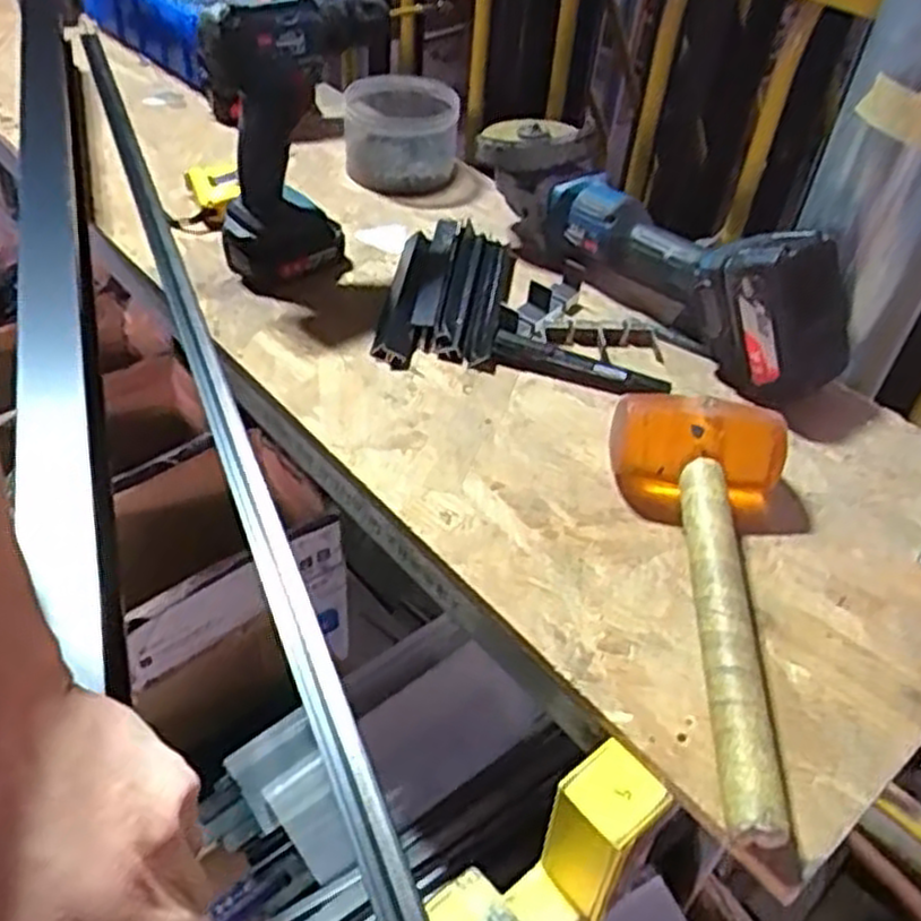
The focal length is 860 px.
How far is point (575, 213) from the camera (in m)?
0.67
